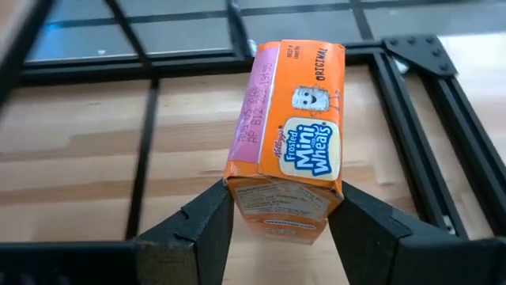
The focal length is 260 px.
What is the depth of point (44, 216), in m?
0.228
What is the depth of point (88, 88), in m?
0.298
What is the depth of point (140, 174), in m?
0.244
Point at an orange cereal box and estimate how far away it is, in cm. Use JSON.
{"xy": [283, 165], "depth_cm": 8.7}
